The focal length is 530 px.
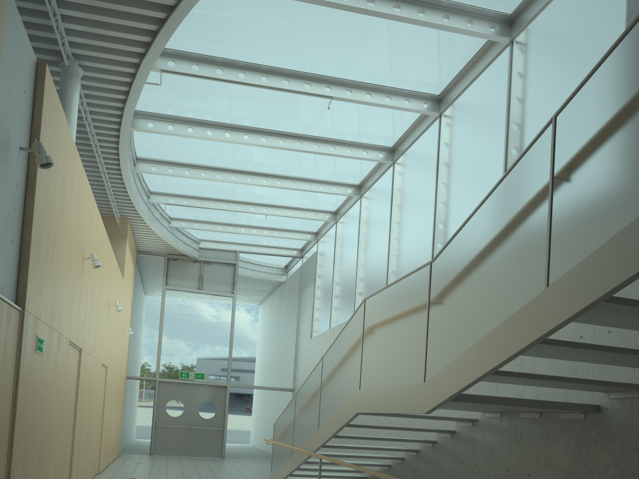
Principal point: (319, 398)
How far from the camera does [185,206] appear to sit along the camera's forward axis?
38.8 ft

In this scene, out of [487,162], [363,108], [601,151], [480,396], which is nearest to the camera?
[601,151]

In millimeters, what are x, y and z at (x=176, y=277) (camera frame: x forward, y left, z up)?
(15093, 4059, 3425)

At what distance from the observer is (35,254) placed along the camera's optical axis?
4.51m

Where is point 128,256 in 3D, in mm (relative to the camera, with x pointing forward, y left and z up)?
(12420, 4481, 3330)

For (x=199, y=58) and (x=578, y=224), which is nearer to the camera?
(x=578, y=224)

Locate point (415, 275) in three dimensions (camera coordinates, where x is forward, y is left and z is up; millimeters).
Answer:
(4611, -833, 1063)

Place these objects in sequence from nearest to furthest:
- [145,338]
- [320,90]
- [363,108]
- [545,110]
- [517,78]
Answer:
[545,110] → [517,78] → [320,90] → [363,108] → [145,338]

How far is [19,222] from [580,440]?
5.04 meters

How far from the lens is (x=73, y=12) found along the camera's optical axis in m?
5.37

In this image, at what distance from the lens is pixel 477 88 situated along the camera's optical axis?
6893 millimetres

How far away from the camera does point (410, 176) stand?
8.77m

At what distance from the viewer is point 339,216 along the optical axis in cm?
1246

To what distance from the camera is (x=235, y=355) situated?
50.7ft

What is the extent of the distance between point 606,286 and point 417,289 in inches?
84.2

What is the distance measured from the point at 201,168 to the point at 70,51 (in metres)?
4.30

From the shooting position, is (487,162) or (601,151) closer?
(601,151)

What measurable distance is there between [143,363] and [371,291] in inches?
298

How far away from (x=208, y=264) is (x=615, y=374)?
42.3ft

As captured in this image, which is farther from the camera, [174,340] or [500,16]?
[174,340]

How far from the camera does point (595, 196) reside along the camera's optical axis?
105 inches

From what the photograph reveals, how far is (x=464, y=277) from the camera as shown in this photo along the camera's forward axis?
3.81m

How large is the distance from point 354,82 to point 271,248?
28.3 feet
